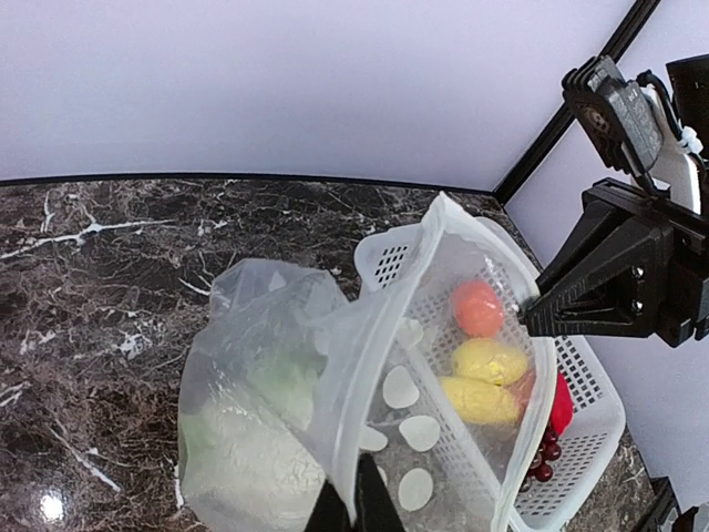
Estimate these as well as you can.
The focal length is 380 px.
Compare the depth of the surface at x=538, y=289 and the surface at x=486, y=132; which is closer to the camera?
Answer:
the surface at x=538, y=289
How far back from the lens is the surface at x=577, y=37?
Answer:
51.7 centimeters
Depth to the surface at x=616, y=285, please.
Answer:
17.0 centimeters
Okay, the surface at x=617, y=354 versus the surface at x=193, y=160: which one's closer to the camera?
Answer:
the surface at x=193, y=160
